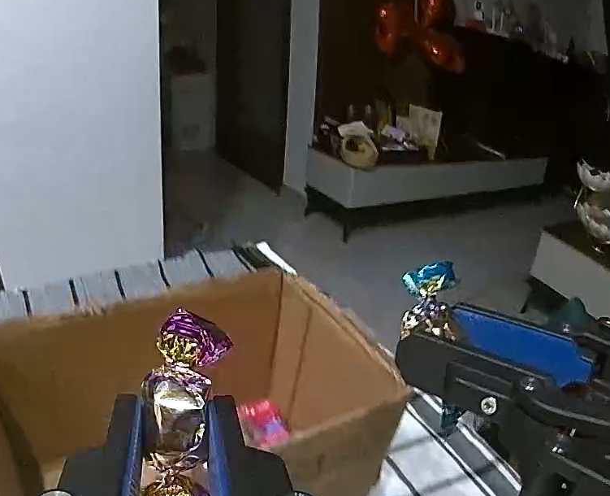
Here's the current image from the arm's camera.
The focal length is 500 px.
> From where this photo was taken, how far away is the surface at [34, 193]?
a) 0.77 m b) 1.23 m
b
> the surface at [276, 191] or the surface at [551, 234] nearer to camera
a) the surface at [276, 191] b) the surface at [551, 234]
b
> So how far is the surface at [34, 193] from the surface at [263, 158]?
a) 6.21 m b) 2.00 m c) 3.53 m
b
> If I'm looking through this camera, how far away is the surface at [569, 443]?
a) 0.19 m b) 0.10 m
b
